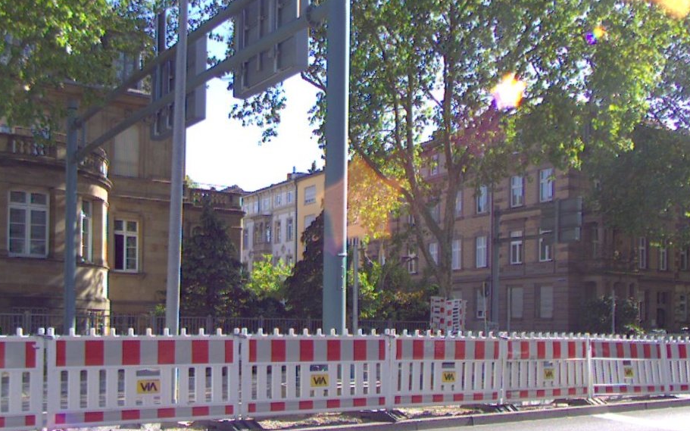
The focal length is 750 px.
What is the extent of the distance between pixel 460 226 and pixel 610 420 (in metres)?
46.2

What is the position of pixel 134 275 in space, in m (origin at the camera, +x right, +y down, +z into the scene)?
(-9.20, 2.45, 31.67)

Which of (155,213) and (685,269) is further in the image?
(685,269)

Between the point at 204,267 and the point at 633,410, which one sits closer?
the point at 633,410

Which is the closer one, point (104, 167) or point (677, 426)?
point (677, 426)

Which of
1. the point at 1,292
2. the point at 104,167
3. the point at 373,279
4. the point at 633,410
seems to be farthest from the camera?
the point at 373,279

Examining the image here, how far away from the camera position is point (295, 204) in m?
75.9

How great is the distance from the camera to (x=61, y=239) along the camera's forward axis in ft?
67.6

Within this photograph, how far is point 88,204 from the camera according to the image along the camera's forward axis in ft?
91.1

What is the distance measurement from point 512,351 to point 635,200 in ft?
105

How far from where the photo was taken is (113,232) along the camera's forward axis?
3674cm

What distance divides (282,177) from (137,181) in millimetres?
45331

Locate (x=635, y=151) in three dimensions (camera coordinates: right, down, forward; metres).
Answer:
(14.75, -2.96, 41.62)

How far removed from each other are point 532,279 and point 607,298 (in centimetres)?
497

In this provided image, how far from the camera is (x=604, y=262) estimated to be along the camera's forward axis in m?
48.3

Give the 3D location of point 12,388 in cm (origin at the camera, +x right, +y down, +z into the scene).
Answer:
(-844, 417, 1770)

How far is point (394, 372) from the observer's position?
81.9 ft

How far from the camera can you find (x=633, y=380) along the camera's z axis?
43.7 ft

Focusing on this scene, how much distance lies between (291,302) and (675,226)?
28.3 m

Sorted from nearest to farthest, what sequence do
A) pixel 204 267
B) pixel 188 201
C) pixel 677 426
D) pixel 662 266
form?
pixel 677 426 < pixel 204 267 < pixel 188 201 < pixel 662 266

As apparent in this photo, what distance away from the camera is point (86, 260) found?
86.4 ft

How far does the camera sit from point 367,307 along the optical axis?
33924 millimetres

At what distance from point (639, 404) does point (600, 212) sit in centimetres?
3800
